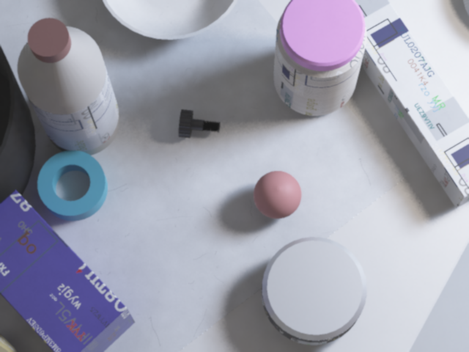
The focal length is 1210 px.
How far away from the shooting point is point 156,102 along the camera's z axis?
105.9 cm

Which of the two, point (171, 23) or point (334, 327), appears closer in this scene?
point (334, 327)

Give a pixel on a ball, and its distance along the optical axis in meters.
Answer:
[277, 194], 0.994 meters

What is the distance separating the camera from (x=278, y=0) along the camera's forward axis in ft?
3.56

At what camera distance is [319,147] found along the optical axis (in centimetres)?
104.6

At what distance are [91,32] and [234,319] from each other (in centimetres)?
28.6

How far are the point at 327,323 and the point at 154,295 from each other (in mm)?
149

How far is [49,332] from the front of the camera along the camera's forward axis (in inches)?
36.71

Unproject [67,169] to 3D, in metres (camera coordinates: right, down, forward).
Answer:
(-0.143, -0.005, 1.035)

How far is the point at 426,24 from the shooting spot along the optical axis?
3.533 feet

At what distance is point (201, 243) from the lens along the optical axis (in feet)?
3.36

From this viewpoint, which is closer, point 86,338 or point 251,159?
point 86,338

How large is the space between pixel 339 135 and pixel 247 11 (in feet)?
0.46

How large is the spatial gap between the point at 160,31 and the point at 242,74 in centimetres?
8.1

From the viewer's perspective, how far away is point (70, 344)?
0.93m

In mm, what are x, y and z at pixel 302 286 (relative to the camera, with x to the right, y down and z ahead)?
(55, 89, 978)

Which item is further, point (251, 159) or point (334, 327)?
point (251, 159)

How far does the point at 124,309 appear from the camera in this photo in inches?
36.88
